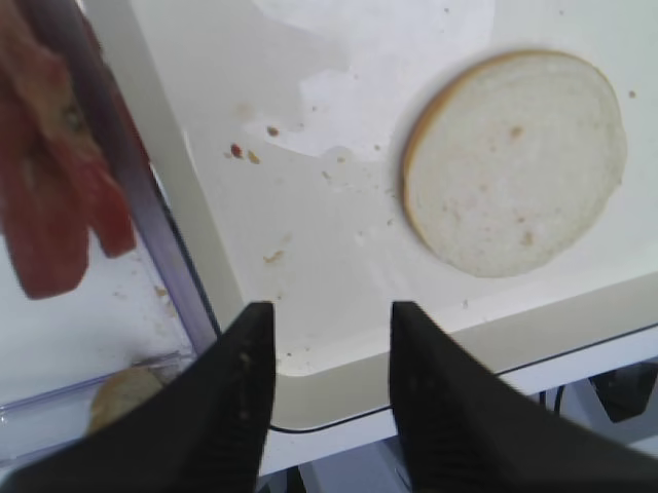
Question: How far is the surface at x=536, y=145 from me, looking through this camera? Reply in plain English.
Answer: Its depth is about 198 mm.

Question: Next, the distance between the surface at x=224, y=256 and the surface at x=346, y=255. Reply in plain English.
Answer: Estimated: 52 mm.

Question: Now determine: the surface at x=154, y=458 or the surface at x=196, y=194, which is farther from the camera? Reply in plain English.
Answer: That's the surface at x=196, y=194.

